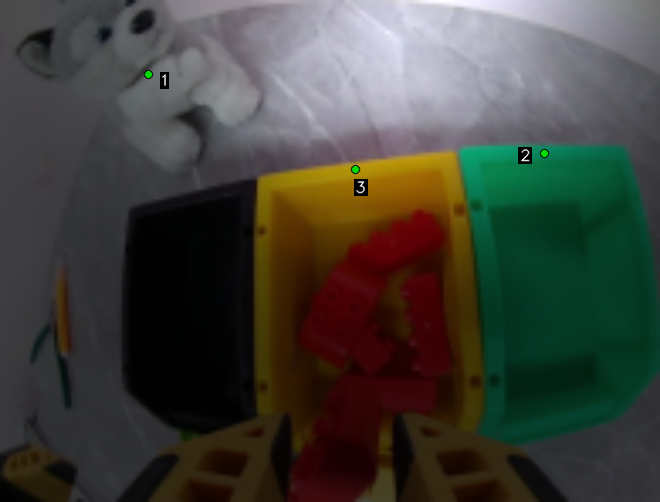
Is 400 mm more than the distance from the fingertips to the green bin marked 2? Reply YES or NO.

YES

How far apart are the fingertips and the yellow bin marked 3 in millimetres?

It's 142 mm.

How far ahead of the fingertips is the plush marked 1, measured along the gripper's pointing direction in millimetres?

Estimated 210 mm.

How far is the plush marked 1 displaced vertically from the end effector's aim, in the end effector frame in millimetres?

Approximately 113 mm up.

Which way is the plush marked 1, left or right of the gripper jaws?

Going by the photo, left.

